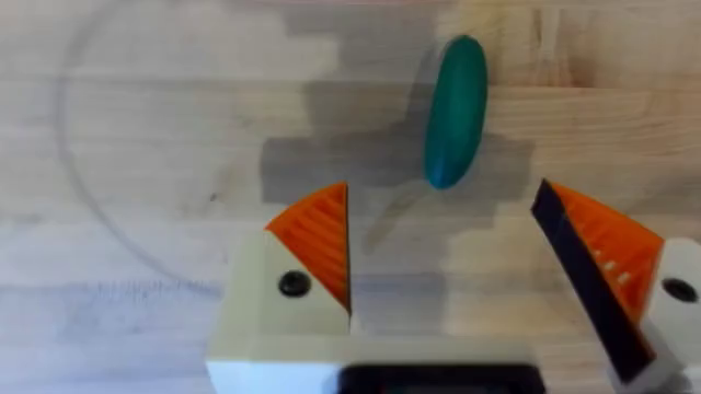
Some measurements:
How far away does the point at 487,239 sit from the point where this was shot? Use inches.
about 11.3 inches

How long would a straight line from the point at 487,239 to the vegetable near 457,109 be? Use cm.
about 10.7 centimeters

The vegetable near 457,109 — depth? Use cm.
about 22.6 centimeters

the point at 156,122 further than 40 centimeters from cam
nope

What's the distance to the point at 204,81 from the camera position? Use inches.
about 9.7 inches

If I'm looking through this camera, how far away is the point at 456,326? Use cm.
about 30.6 centimeters

